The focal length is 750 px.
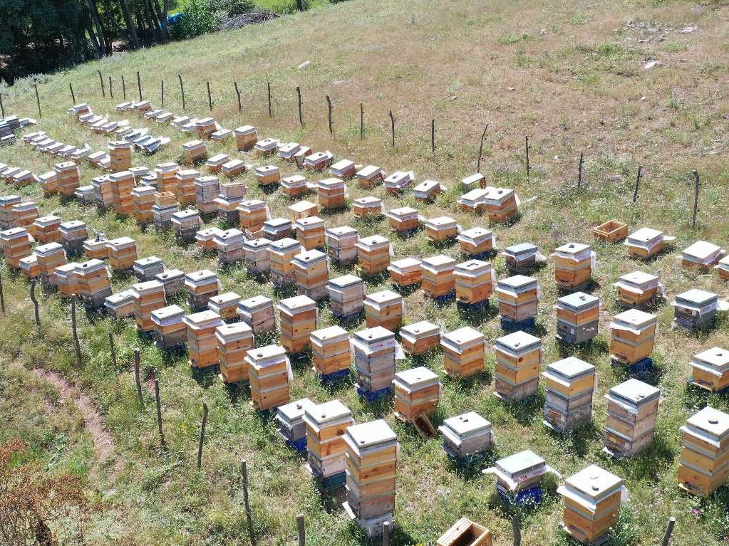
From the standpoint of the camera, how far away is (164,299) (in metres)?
17.3

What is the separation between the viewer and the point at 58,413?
1577 cm

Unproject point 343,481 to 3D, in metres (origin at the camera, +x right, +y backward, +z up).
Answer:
(-0.34, -12.11, -3.41)

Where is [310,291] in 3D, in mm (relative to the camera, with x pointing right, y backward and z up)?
(-1257, -17254, -433)

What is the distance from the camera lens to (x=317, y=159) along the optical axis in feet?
80.0

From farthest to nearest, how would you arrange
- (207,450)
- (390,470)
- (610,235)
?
(610,235) → (207,450) → (390,470)

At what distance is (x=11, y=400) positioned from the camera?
16.5 meters

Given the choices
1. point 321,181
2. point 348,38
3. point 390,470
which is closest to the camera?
point 390,470

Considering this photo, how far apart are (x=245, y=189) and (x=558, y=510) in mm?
14372

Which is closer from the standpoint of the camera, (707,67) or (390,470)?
(390,470)

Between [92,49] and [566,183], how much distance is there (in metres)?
47.8

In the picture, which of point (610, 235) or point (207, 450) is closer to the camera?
point (207, 450)

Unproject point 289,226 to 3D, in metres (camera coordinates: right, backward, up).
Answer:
(-1.98, -19.73, 1.22)

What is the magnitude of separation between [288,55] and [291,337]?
87.6ft

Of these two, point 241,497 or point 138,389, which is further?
point 138,389

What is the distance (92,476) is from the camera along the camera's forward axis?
44.9 feet

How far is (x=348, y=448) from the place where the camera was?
436 inches

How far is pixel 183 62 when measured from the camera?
137ft

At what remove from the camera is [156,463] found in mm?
13324

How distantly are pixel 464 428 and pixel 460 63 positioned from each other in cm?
2369

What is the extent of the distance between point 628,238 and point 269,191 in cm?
1122

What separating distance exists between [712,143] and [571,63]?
9.07 m

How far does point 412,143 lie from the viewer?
2541 centimetres
